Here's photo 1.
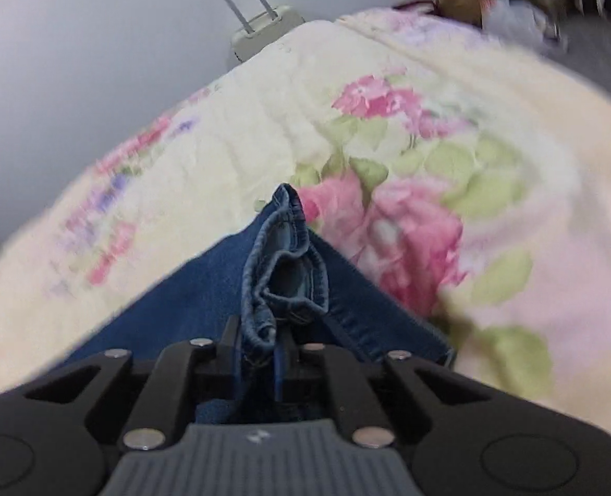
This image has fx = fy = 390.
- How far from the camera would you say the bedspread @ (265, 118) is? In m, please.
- 0.53 m
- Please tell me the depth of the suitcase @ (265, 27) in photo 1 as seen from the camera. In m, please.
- 1.58 m
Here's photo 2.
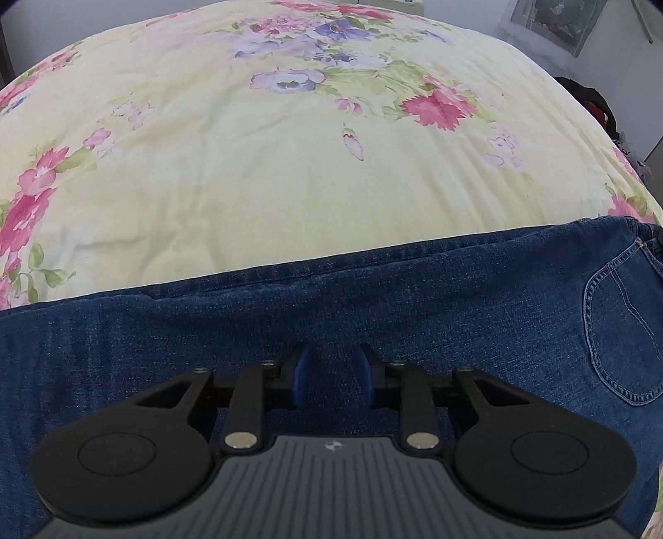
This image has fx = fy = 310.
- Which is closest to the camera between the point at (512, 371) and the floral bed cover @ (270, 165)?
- The point at (512, 371)
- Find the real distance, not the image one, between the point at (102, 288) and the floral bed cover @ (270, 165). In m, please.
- 0.15 m
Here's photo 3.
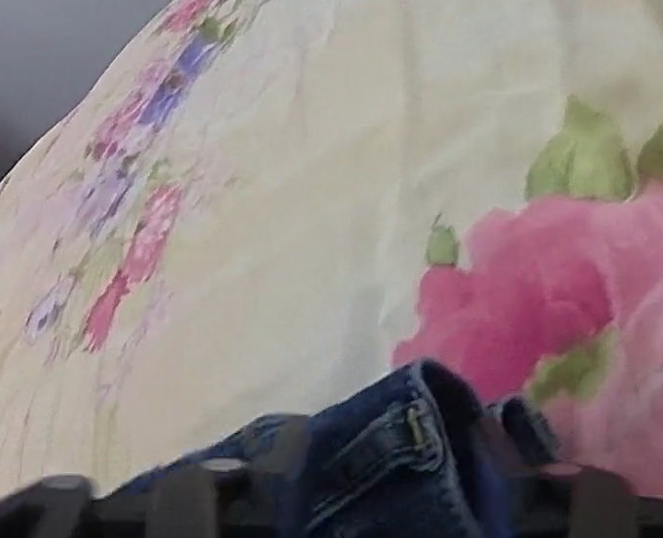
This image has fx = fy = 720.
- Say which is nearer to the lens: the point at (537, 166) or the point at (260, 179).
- The point at (537, 166)
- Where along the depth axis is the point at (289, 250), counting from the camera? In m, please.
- 0.30 m
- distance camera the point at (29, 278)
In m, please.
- 0.66 m
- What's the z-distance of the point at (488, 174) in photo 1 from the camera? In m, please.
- 0.24 m
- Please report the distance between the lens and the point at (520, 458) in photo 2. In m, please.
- 0.05 m
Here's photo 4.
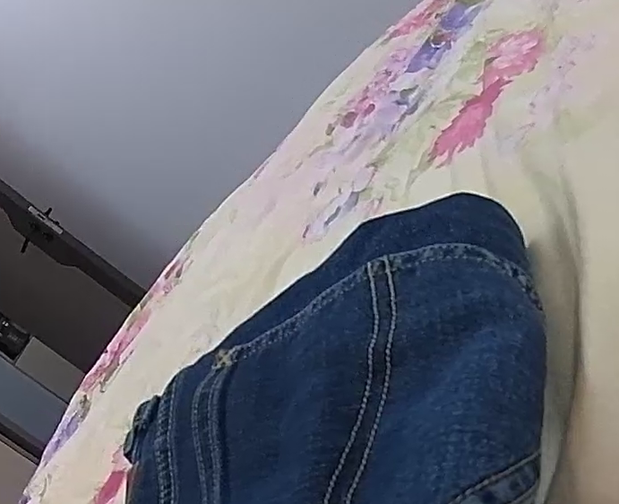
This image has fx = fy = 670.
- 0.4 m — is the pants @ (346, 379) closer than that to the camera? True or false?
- True
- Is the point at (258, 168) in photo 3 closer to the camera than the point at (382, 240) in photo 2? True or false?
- False
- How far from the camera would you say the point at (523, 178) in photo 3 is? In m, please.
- 0.22 m
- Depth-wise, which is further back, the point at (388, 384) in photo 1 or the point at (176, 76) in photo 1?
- The point at (176, 76) in photo 1
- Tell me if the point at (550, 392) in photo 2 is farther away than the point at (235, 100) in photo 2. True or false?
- False
